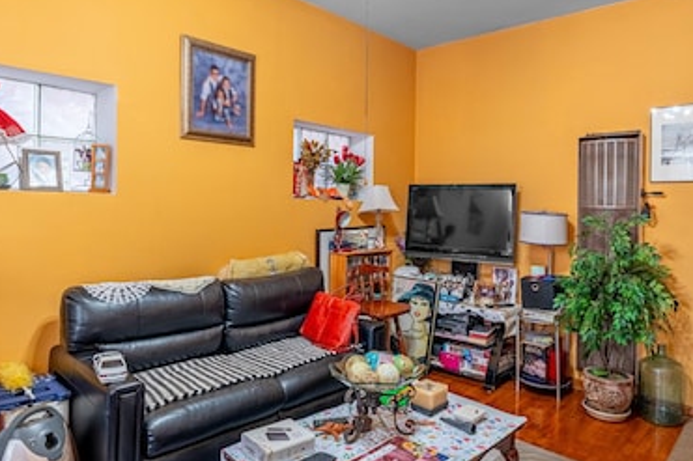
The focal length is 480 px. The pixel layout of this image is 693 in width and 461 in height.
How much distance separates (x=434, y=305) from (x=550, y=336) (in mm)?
904

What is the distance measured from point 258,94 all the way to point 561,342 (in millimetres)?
2861

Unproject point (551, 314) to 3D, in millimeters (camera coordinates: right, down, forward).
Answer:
(1478, 595, 3404)

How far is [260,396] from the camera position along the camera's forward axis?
246cm

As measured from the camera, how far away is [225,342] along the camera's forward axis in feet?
9.84

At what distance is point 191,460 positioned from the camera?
225cm

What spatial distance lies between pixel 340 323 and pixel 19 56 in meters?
2.25

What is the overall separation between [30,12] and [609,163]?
368 cm

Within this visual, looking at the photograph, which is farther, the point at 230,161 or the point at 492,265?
the point at 492,265

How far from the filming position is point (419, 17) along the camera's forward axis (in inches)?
150

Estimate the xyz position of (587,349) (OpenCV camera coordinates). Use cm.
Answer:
(171, 84, 336)

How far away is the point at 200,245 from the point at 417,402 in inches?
69.0

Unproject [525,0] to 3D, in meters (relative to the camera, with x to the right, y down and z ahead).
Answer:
(1.32, -1.69, 3.39)

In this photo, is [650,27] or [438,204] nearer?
[650,27]

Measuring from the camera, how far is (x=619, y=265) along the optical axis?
305 cm

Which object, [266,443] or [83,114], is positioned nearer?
[266,443]

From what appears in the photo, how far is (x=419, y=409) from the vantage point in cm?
222

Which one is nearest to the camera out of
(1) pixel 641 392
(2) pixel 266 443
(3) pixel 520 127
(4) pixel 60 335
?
(2) pixel 266 443

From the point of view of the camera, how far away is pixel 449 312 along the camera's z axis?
3869 mm

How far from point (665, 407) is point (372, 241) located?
7.92ft

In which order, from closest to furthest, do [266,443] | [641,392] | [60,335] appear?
[266,443] → [60,335] → [641,392]

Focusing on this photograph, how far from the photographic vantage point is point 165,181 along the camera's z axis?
303 centimetres

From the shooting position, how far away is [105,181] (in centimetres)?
287
